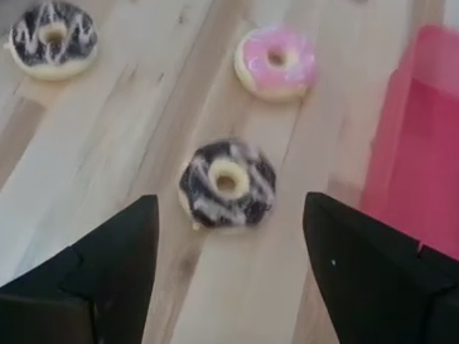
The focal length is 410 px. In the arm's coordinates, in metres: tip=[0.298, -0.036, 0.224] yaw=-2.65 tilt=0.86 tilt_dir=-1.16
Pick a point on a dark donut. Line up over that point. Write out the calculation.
Dark donut: pixel (227, 185)
Spot straight below the gripper: (185, 311)
Offset right in the picture ≈ 0.031 m
Offset up in the picture ≈ 0.094 m
Picture right, in the arm's axes = (cos(yaw), sin(yaw)) = (cos(-2.65), sin(-2.65)) = (-0.882, -0.472)
Picture up, in the arm's axes = (-sin(yaw), cos(yaw)) = (0.472, -0.882)
Move = offset right × picture right + offset up × picture up = 0.031 × (-0.882, -0.472) + 0.094 × (0.472, -0.882) = (0.017, -0.098) m
Target = tip + move = (0.298, -0.036) + (0.017, -0.098) = (0.315, -0.134) m
Length of the move = √(0.017² + (-0.098)²) = 0.099 m
Lined up before moving (within 0.02 m)? 0.099 ≥ 0.02, so no
